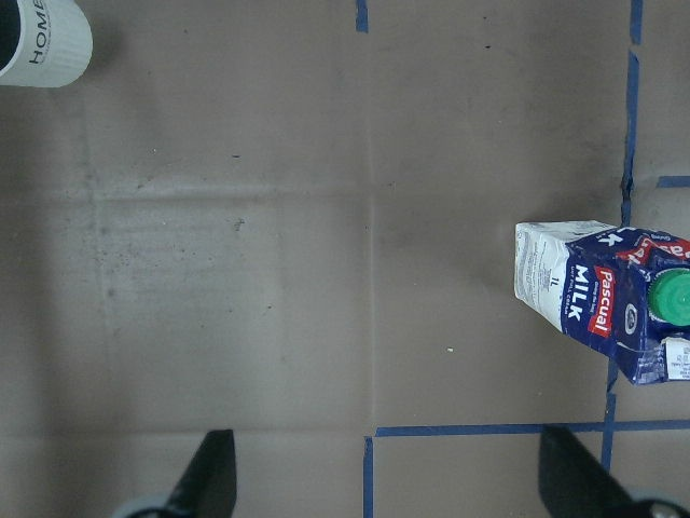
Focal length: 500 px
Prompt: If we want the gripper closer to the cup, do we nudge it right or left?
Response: Left.

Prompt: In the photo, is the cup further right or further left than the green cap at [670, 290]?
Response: Left.

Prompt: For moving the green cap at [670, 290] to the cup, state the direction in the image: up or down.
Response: Up.

